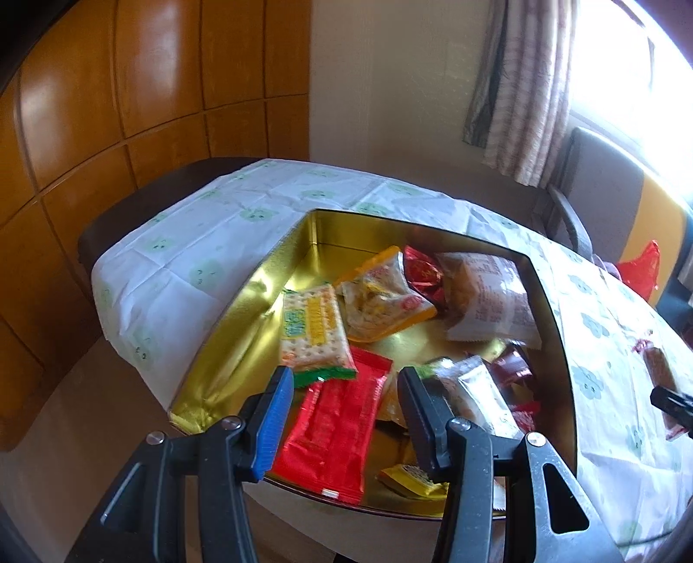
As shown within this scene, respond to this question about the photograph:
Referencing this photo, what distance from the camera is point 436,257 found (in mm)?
290

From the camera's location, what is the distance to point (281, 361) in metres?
0.182

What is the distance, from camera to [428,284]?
263mm

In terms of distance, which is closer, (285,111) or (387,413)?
(387,413)

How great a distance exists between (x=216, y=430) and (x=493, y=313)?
0.221 m

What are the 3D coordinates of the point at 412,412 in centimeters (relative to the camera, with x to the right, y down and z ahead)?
(2.5, 4.0, 8.8)

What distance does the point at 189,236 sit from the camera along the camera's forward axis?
366 millimetres

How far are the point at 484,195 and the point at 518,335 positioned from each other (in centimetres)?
130.0

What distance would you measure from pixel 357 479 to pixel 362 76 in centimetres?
167.6

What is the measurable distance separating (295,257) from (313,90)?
1609 mm

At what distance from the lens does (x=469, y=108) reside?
930mm

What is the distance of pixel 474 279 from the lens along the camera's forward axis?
225 mm

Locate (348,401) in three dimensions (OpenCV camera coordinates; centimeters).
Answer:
(0.4, 7.1, 18.1)

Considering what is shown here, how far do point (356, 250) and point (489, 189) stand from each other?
123.2cm

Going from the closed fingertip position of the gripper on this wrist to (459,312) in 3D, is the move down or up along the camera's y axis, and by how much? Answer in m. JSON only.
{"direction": "up", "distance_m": 0.025}

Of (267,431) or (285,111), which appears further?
(285,111)

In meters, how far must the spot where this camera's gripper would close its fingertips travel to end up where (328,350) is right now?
0.056

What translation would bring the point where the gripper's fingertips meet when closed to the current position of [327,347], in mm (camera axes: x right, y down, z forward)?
(-11, -2, 57)

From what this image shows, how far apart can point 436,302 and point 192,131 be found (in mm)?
1191

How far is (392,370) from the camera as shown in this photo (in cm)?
21.3

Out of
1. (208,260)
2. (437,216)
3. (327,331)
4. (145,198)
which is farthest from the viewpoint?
(145,198)

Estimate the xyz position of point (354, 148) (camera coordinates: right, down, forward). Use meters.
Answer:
(0.063, -0.936, 1.433)

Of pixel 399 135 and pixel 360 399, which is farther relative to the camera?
pixel 399 135

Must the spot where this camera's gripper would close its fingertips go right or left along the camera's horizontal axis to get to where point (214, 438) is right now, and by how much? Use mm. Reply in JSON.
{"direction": "left", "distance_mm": 38}

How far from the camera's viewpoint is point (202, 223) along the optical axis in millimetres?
395

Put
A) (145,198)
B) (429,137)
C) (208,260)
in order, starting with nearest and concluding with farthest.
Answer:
(208,260), (145,198), (429,137)

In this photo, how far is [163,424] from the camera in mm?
177
